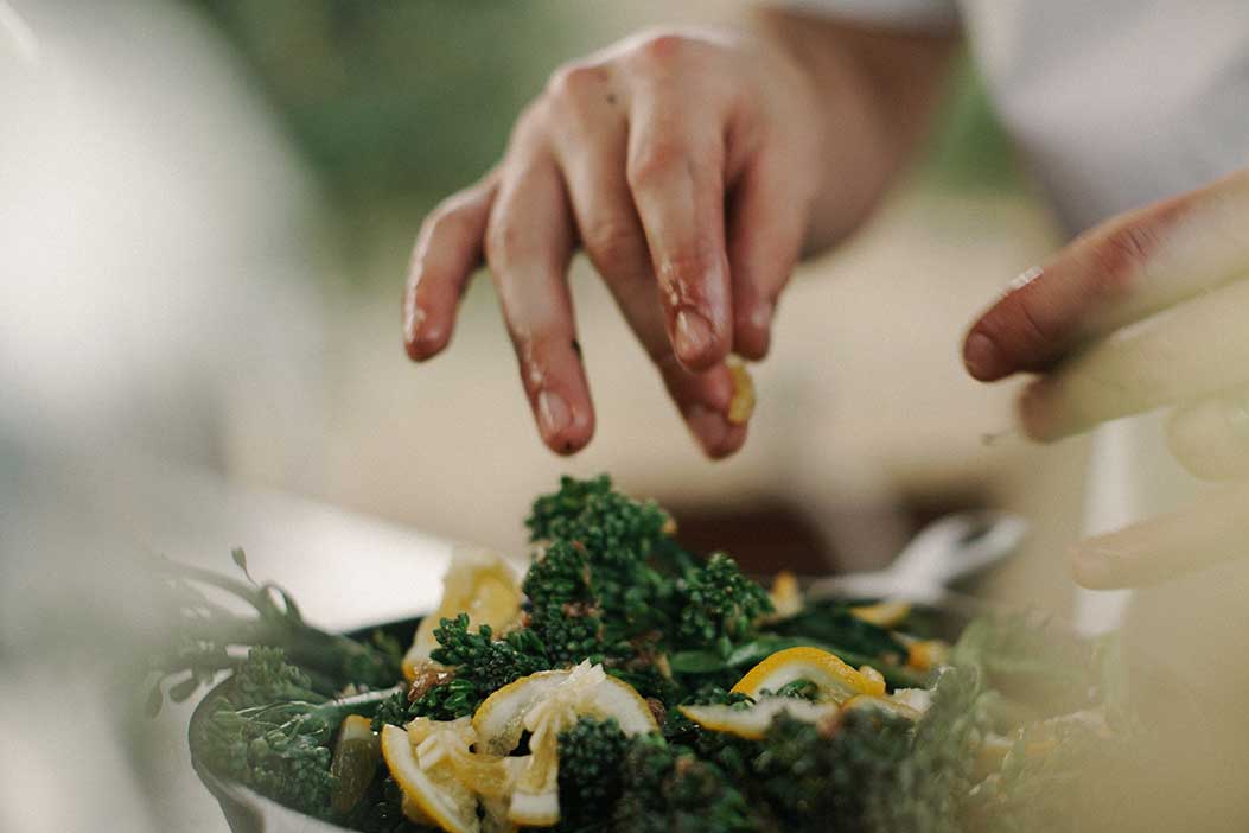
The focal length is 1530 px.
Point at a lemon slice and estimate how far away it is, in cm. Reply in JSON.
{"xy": [546, 723], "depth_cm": 43.4}
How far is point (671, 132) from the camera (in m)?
0.56
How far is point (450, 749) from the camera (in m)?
0.44
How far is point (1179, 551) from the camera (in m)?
0.50
